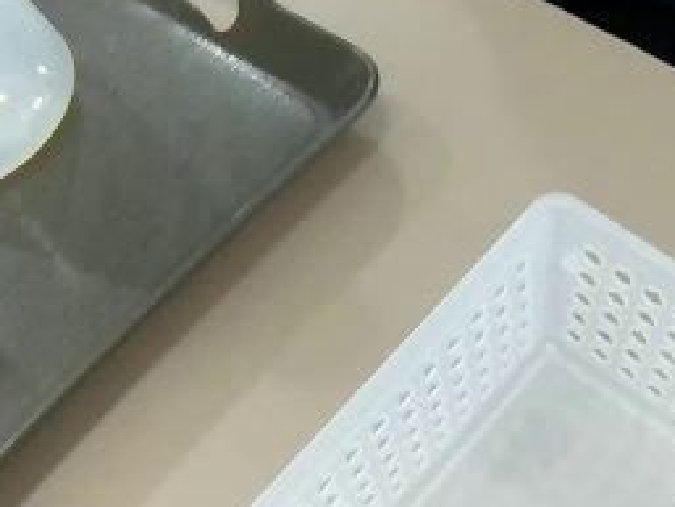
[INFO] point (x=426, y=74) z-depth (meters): 0.440
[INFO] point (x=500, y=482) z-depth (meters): 0.327
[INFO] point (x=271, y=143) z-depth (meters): 0.422
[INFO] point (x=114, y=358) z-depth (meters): 0.378
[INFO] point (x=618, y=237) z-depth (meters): 0.289
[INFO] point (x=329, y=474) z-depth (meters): 0.275
